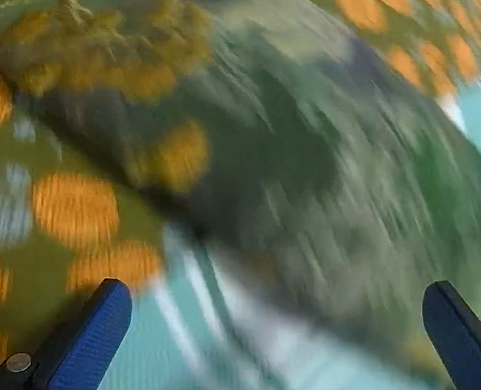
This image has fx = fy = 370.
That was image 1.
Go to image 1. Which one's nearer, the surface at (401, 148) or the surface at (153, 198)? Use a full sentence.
From the camera's viewpoint, the closer of the surface at (401, 148) and the surface at (153, 198) is the surface at (153, 198).

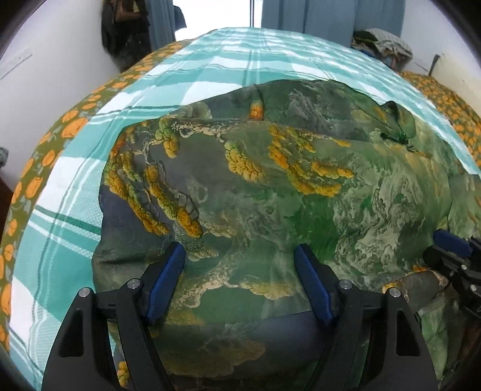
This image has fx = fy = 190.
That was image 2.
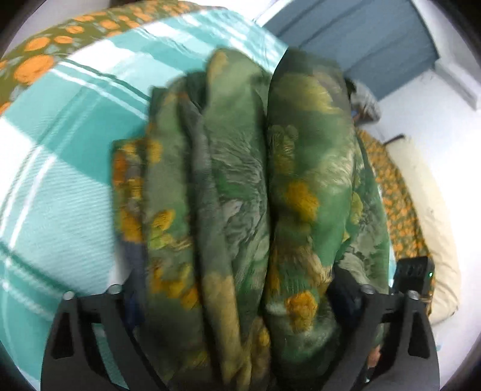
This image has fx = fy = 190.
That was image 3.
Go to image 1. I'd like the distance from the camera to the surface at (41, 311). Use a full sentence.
The surface at (41, 311) has a depth from the camera of 11.2 centimetres.

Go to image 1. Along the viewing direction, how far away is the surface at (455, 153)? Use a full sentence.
Looking through the camera, the surface at (455, 153) is about 20.7 centimetres away.

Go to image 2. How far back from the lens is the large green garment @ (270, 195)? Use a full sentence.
The camera sees the large green garment @ (270, 195) at a depth of 10.7 centimetres.

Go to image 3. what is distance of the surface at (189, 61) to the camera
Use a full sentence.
In camera coordinates, the surface at (189, 61) has a depth of 20.4 centimetres.

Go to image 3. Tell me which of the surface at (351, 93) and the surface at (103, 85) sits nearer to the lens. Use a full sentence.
Looking at the surface at (351, 93) and the surface at (103, 85), what sits nearer the lens is the surface at (103, 85).

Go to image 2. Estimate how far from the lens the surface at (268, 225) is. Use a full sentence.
The range from the camera to the surface at (268, 225) is 10.7 centimetres.

